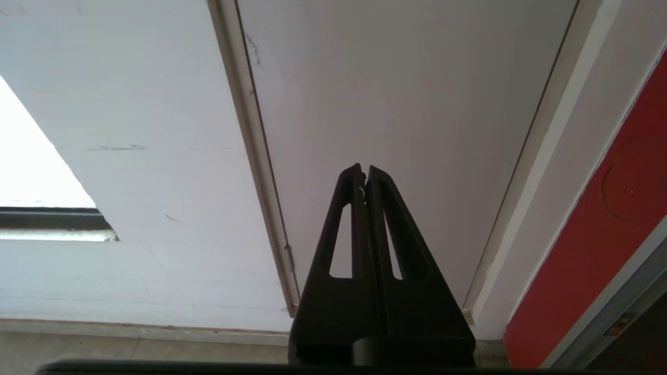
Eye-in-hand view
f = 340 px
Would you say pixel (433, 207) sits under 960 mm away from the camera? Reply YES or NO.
YES
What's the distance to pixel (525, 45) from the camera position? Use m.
Estimated at 0.53 m.
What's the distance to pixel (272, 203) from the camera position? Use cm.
I'd say 79 cm.
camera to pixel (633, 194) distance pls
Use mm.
It's roughly 535 mm from the lens.
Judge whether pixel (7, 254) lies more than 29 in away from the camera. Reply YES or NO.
YES
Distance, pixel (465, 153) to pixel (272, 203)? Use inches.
Looks like 17 in.
